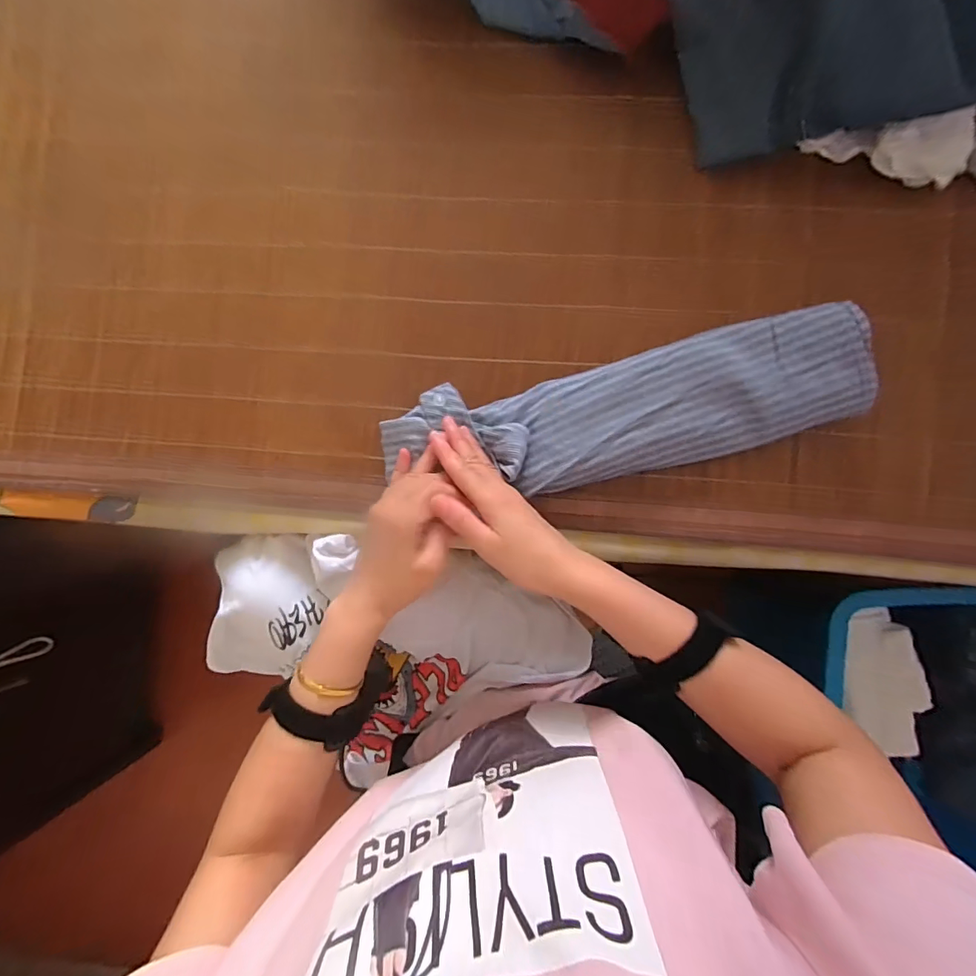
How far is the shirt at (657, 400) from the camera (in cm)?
37.7
